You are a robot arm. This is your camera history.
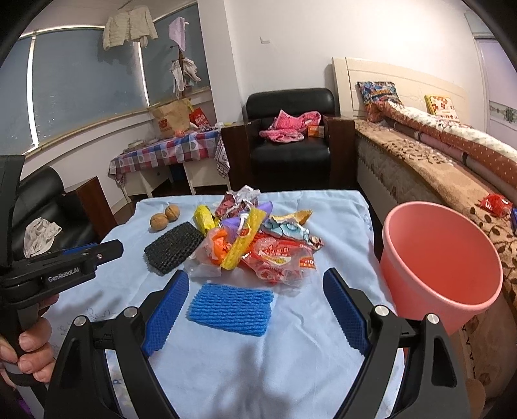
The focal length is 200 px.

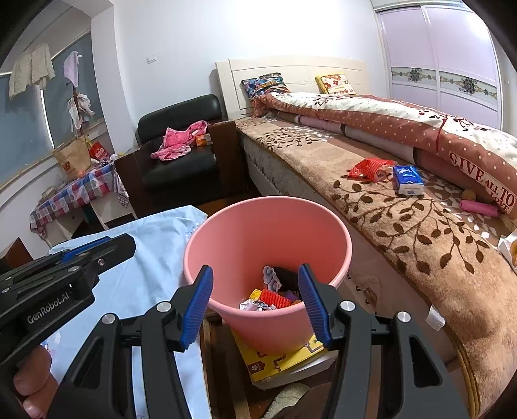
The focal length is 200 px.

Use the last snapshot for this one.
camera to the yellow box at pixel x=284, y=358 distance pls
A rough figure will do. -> In camera coordinates, the yellow box at pixel x=284, y=358 has a depth of 32 centimetres.
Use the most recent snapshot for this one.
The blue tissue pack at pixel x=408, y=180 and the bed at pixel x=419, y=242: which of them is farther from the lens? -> Out of the blue tissue pack at pixel x=408, y=180 and the bed at pixel x=419, y=242, the one further from the camera is the blue tissue pack.
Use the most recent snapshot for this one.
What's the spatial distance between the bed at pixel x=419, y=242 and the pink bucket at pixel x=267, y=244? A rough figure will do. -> The pink bucket at pixel x=267, y=244 lies at a distance from the bed at pixel x=419, y=242 of about 28 centimetres.
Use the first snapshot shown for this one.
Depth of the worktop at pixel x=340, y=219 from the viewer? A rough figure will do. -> Measured from the camera, the worktop at pixel x=340, y=219 is 31 centimetres away.
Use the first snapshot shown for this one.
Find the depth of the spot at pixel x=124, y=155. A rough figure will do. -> Measured from the camera, the spot at pixel x=124, y=155 is 158 centimetres away.
